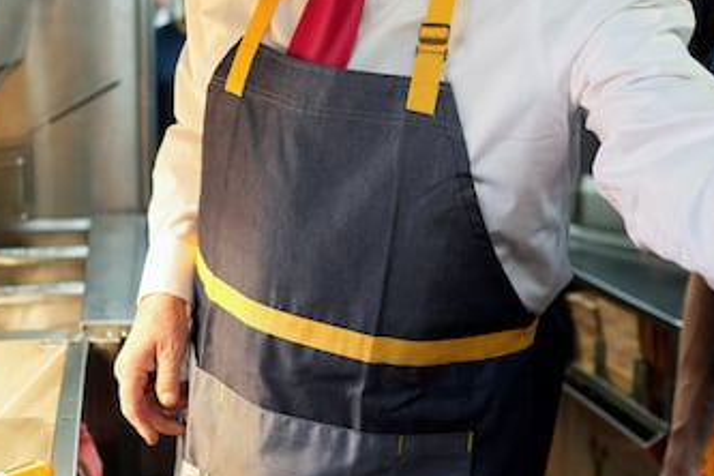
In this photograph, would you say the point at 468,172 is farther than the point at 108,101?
No

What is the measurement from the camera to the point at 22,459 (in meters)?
1.76

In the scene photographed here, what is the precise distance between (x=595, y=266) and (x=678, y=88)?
2.38m

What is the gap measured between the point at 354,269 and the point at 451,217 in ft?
0.42

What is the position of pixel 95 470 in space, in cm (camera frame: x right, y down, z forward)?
(-45, 40, 192)

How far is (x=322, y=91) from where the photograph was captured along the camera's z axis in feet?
4.30

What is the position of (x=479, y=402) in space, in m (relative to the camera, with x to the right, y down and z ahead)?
(0.14, 0.19, 1.32)

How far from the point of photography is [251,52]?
54.7 inches

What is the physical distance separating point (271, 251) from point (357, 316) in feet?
0.46

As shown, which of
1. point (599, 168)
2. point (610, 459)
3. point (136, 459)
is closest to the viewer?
point (599, 168)

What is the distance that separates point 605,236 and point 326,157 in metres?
2.54

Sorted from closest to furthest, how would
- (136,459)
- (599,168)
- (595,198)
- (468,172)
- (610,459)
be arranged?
(599,168) → (468,172) → (136,459) → (610,459) → (595,198)

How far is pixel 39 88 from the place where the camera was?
10.8 feet

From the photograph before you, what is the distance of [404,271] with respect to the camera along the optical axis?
1.28 meters

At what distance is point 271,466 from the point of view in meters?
1.35

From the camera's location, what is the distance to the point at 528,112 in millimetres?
1248

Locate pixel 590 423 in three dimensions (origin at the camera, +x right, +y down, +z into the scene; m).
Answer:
(0.67, 0.52, 3.19)

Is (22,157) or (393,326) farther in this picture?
(22,157)

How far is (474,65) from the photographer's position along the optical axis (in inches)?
50.2

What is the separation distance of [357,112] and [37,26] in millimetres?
2246

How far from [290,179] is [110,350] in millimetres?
995

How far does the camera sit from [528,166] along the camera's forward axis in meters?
1.26
